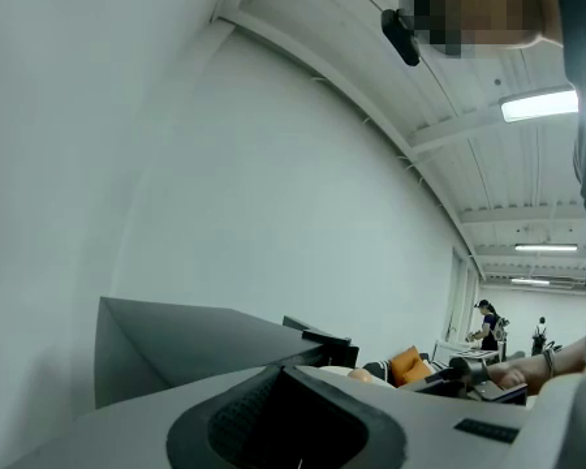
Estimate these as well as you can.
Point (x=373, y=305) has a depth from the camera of 141.1 cm.
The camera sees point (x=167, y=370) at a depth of 11.8 cm.
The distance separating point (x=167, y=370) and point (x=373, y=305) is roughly 154.7 cm.
